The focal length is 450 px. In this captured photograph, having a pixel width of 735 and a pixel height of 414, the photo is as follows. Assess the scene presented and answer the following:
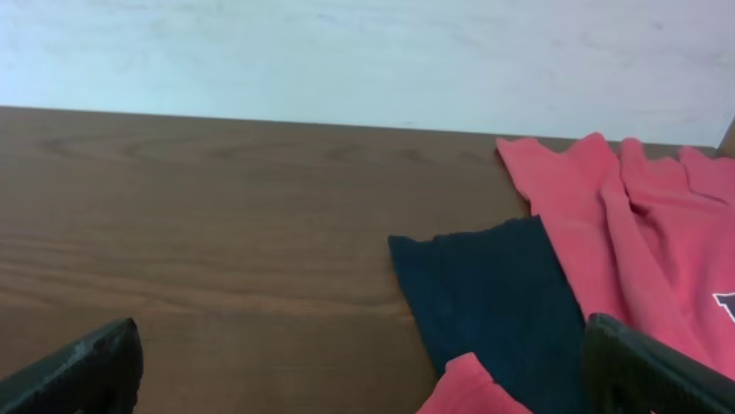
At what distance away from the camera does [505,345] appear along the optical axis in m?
0.31

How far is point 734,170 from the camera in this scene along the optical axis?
57.8cm

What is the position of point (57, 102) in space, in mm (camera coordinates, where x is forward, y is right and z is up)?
(569, -408, 137)

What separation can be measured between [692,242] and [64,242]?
0.51m

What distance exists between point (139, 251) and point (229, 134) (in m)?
0.23

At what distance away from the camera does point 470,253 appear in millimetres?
390

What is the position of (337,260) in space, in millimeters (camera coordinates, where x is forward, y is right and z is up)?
(374, -25, -44)

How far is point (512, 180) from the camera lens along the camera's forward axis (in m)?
0.52

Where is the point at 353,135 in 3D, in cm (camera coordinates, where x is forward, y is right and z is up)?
(57.9, -1.8, 9.3)

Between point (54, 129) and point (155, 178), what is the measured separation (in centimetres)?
19.0

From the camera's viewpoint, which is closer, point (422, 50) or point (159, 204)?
point (159, 204)

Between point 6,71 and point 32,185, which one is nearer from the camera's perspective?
point 32,185

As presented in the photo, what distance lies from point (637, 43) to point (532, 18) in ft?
0.47

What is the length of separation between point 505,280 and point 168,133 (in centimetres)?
42.6

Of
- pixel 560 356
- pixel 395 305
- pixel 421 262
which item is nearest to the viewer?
pixel 560 356

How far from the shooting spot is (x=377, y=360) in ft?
0.97

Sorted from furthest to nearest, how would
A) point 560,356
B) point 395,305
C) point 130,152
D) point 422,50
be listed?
point 422,50 → point 130,152 → point 395,305 → point 560,356

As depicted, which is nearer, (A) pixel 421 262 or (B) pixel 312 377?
(B) pixel 312 377

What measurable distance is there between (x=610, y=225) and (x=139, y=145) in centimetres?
50.0

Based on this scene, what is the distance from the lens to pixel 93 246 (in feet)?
1.18

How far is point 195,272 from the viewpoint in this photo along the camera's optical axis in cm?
34.7

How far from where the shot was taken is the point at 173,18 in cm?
51.4

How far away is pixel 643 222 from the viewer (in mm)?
419
